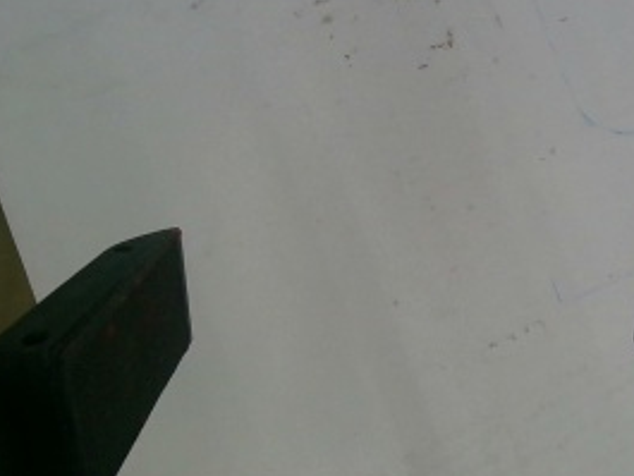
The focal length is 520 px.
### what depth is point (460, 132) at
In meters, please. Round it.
0.27 m

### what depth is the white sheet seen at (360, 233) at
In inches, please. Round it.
11 in

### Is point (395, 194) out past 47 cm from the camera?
Nope

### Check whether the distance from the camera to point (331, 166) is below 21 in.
Yep

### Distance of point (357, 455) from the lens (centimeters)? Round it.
27 cm

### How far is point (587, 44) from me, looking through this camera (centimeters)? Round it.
28 cm

